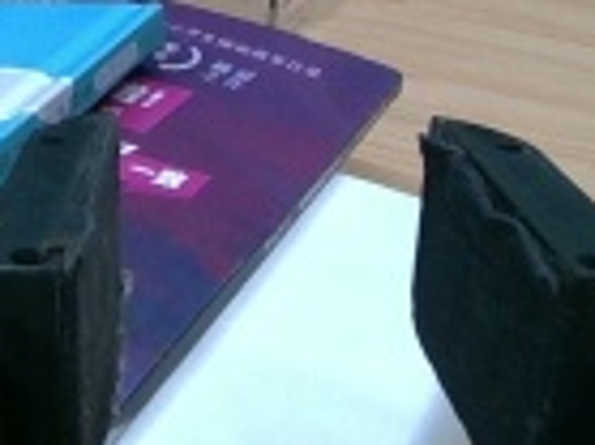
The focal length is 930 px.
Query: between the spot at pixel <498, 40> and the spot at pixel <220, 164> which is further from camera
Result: The spot at pixel <498, 40>
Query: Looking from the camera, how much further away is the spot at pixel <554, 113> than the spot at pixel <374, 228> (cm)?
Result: 12.3 cm
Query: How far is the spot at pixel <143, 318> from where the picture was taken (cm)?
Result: 16.7 cm
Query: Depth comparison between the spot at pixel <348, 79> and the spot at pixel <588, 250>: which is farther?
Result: The spot at pixel <348, 79>
